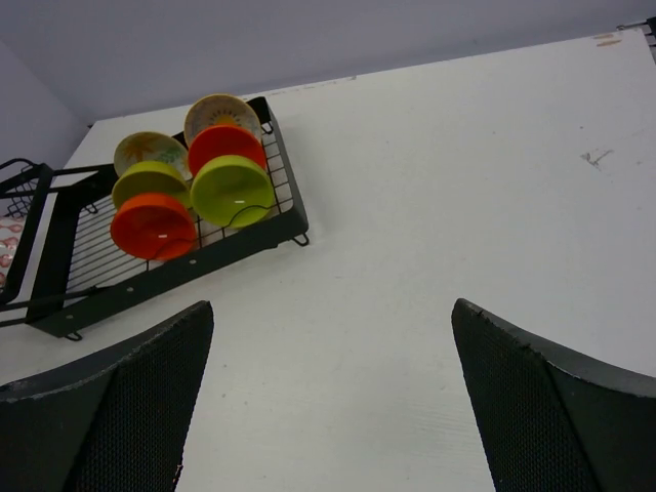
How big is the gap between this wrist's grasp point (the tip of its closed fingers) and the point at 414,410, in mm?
292

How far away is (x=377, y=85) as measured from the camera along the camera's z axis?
697 mm

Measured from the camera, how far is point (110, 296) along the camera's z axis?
1.727 ft

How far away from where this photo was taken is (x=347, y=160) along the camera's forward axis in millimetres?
617

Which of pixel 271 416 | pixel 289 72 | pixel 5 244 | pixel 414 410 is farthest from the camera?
pixel 289 72

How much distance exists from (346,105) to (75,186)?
49.2cm

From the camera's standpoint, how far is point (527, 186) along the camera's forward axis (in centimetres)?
49.6

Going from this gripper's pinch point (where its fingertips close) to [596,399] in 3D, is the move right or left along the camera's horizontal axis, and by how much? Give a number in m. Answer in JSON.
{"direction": "right", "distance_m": 0.046}

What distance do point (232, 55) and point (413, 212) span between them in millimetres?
499

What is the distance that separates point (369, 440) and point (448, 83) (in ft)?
1.77

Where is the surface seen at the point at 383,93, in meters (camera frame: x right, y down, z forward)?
(0.081, -0.269, 0.680)

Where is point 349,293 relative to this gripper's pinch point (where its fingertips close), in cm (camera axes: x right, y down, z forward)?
(1.7, 3.2, 34.0)

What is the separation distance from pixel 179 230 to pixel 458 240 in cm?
38.4

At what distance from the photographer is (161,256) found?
23.26 inches

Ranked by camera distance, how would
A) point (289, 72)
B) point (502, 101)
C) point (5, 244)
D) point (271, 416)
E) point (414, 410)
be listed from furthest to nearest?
1. point (289, 72)
2. point (502, 101)
3. point (5, 244)
4. point (271, 416)
5. point (414, 410)

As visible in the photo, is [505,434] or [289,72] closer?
[505,434]

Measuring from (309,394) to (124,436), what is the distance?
0.37 m

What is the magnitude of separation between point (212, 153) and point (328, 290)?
272 millimetres

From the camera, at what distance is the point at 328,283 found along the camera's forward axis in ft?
1.66

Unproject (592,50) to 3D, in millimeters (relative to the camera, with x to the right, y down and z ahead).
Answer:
(381, -299, 590)

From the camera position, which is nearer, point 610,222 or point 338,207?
point 610,222

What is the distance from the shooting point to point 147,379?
0.318 ft

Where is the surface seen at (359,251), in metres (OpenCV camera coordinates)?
(0.030, -0.001, 0.519)

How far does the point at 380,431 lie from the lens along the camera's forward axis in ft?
1.29

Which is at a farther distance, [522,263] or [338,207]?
[338,207]

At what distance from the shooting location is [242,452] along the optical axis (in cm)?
42.2

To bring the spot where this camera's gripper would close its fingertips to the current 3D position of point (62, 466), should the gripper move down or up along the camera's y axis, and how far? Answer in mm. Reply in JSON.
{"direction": "down", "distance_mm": 18}
